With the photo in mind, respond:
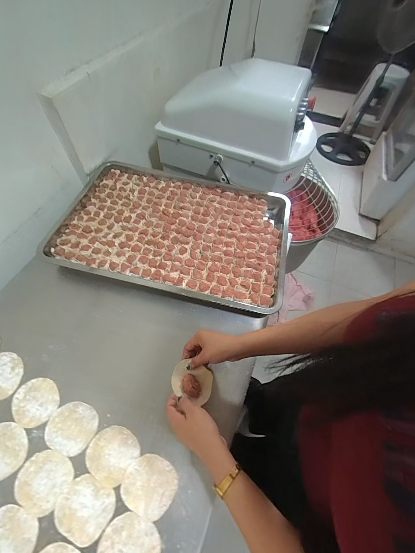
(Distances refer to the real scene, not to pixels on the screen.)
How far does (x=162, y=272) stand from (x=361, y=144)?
225.3cm

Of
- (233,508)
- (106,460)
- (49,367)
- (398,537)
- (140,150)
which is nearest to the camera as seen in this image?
(398,537)

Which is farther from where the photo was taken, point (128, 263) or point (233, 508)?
point (128, 263)

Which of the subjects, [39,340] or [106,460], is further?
[39,340]

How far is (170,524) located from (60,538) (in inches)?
6.41

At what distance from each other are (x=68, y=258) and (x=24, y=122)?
32.0 centimetres

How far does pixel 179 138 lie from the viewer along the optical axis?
74.4 cm

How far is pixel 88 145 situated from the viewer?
2.736ft

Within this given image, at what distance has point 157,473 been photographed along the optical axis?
0.382 metres

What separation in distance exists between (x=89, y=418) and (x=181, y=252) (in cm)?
38.8

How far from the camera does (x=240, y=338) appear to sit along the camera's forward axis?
0.403 m

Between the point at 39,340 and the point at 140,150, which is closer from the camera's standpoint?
the point at 39,340

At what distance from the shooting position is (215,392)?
0.444 metres

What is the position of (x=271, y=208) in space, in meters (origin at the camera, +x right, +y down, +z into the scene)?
(0.191, -0.201, 0.678)

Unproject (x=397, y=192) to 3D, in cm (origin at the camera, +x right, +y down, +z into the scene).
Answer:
(115.9, -51.1, 138.3)

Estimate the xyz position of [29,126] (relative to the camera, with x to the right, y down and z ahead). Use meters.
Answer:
(-0.413, -0.348, 0.531)

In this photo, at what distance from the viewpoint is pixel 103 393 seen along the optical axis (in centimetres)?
43.7

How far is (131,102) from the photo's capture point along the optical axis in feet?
2.373

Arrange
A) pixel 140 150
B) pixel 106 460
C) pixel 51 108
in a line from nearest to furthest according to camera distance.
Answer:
pixel 106 460
pixel 51 108
pixel 140 150

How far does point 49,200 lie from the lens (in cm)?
61.3

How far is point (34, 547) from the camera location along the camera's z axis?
33.3 centimetres

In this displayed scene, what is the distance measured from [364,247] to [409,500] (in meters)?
1.744

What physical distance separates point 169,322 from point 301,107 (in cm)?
77.1
